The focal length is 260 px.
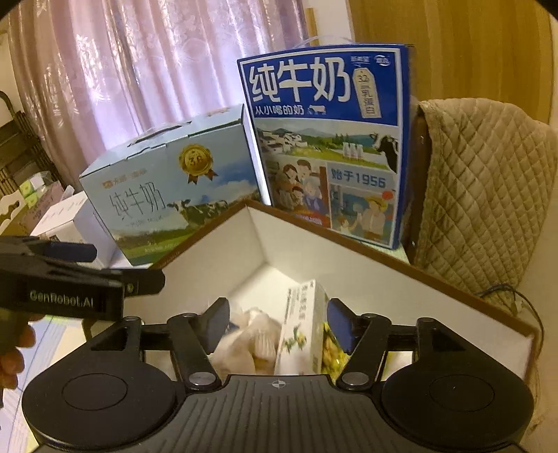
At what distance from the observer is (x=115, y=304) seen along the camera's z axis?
0.342ft

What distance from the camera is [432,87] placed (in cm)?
32.2

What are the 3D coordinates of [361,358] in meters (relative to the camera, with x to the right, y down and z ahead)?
(0.024, 0.034, 0.067)

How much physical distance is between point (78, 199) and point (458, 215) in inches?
29.93

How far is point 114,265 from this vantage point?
0.46m

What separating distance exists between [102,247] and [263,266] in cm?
35.0

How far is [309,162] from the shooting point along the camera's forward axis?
352mm

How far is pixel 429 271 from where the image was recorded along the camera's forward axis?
0.48m

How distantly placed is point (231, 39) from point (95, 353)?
1.29 m

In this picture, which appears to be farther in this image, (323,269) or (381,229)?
(381,229)

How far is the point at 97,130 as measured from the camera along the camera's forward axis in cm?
115.5

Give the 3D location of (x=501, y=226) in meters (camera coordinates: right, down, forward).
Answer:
(0.495, -0.033, 0.422)

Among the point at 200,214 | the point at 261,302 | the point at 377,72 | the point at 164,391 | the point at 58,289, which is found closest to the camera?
the point at 164,391

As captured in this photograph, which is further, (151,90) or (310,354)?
(151,90)

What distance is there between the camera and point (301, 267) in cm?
32.1

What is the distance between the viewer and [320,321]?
0.27 meters

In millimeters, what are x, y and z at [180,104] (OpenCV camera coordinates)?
(-494, -690, 1122)

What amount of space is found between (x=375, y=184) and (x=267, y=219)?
0.14 metres

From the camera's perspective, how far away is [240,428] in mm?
42

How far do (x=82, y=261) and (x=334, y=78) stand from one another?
327mm

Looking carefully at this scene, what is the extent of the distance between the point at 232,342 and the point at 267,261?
15.8 cm

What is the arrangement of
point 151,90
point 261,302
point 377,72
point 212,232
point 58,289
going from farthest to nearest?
point 151,90, point 261,302, point 212,232, point 377,72, point 58,289

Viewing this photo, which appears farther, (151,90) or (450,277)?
(151,90)
